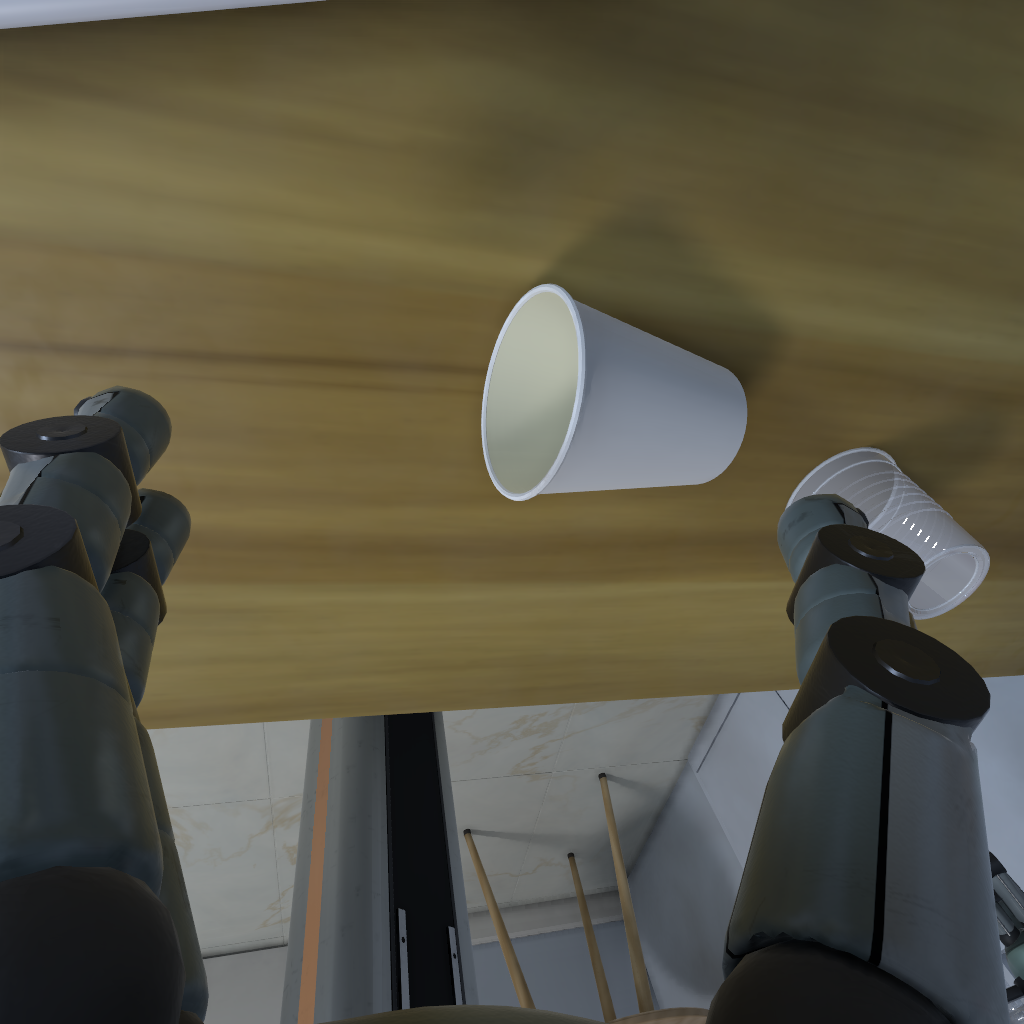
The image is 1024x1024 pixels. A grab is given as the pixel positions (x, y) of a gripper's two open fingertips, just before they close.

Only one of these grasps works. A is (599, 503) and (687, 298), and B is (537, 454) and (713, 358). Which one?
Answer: A

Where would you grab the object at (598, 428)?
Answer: [[592, 491], [662, 307]]

